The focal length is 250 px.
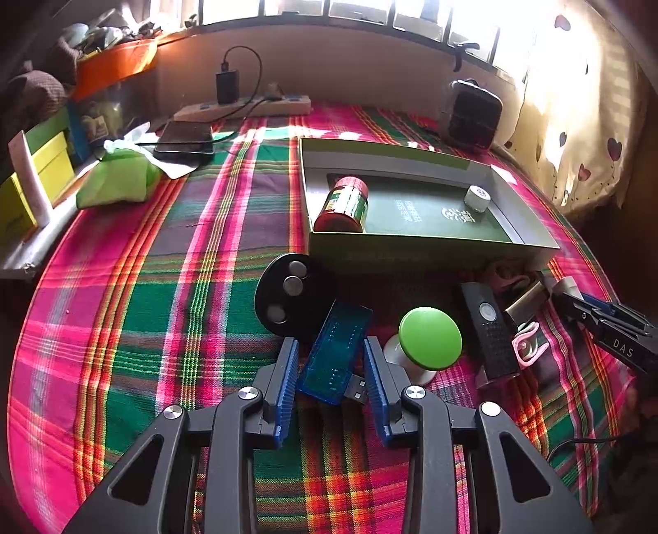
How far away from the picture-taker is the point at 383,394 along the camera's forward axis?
7.6 centimetres

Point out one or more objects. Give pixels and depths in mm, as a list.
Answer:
- shallow green-lined box (432, 247): 147 mm
- green-topped knob (430, 338): 108 mm
- small white jar (477, 198): 227 mm
- black remote (490, 329): 124 mm
- red-capped bottle (344, 203): 155 mm
- translucent blue USB dongle (335, 353): 111 mm

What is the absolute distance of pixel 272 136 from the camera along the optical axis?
0.980 ft

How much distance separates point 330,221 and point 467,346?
0.386ft

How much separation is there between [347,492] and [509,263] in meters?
0.197

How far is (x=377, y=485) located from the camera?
89mm

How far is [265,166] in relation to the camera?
0.794 feet

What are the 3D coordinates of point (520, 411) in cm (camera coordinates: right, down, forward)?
(12.3, 8.5, 11.1)

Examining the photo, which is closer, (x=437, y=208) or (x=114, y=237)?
(x=114, y=237)

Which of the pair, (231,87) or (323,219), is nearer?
(323,219)

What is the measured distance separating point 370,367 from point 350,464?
0.173 feet

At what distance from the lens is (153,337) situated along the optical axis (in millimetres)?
122

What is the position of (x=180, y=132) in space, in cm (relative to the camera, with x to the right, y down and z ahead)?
(-20.2, -20.1, 26.1)

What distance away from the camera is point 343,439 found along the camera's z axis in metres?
0.103

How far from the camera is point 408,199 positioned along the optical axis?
0.228 m

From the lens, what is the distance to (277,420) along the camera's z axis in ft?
0.222

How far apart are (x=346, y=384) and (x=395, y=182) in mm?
214

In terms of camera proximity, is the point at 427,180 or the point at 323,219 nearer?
the point at 323,219
